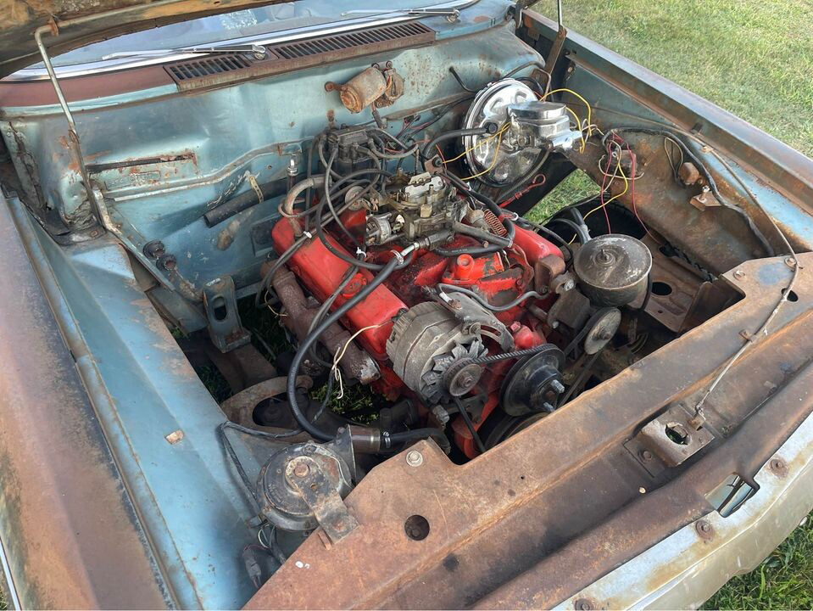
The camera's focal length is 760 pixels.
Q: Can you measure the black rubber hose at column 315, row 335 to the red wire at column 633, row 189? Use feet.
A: 2.6 ft
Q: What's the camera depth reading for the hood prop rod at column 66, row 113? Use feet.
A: 4.0 ft
